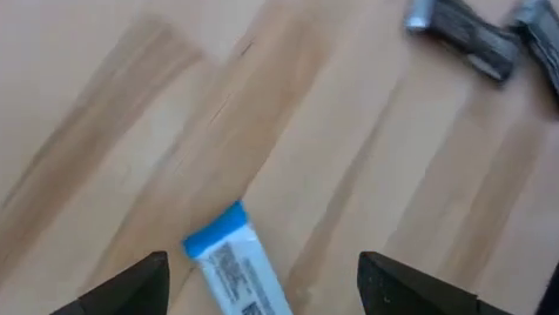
Where's the blue-and-white candy seen at (x=246, y=301) relative to you, gripper frame, all three ways?
3 millimetres to the left; 53 millimetres down; 60 millimetres forward.
